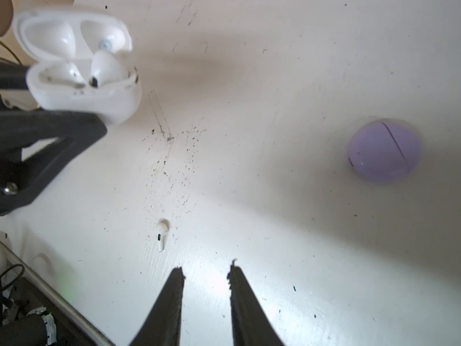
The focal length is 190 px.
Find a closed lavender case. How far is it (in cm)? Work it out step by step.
Position in the image: (383, 150)
Edge pixels: (376, 121), (394, 179)
Span in pixels = √((394 − 376)² + (179 − 121)²) = 61 px
Actual span ≈ 5.0 cm
Depth = focal length × actual span / span in pixels = 190 × 5.0 / 61 = 15.6 cm
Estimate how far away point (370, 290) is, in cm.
17.0
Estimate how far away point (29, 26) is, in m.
0.083
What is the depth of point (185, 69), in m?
0.281
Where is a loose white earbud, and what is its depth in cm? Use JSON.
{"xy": [160, 235], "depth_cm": 23.9}
